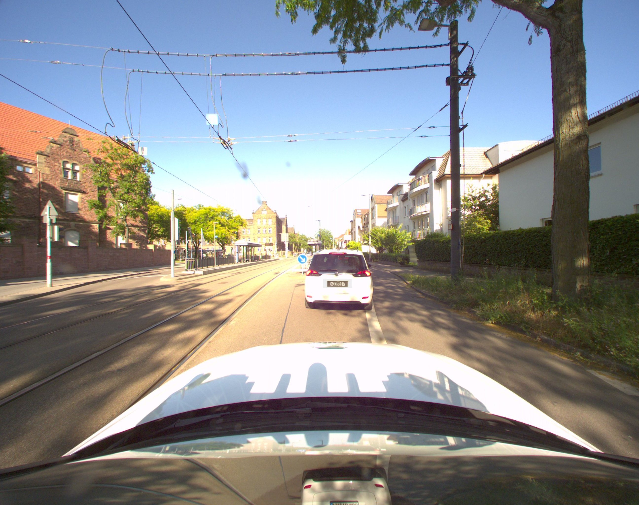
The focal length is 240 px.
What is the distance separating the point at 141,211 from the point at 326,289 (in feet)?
129

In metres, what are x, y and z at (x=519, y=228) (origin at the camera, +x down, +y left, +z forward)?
(-0.91, -8.03, 9.81)

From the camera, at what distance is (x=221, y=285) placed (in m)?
11.7

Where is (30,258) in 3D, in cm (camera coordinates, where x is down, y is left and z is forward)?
(48, 1897, 1547)

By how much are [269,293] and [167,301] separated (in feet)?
10.9

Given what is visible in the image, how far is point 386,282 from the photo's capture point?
1210 cm

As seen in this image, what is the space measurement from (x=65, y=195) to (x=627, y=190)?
49935mm

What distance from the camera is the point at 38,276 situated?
1599 centimetres

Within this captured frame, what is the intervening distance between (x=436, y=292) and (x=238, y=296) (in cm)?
710

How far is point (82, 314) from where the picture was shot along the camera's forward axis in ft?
21.4

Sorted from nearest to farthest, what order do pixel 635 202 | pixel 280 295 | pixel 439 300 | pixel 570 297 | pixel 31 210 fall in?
pixel 570 297
pixel 439 300
pixel 280 295
pixel 635 202
pixel 31 210

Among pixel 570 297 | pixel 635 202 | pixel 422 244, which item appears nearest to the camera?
pixel 570 297

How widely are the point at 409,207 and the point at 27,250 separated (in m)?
34.5

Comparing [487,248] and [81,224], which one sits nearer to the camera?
[487,248]

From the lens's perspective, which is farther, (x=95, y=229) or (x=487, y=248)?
(x=95, y=229)

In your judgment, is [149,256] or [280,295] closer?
[280,295]

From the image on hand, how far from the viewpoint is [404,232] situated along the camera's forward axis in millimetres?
29084

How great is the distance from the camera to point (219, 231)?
50820 mm

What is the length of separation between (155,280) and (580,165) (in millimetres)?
17827

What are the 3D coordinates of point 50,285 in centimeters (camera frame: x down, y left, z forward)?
(164, 1305, 1139)

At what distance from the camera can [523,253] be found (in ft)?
30.6

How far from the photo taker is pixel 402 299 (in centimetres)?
783

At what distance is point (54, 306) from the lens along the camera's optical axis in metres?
7.49
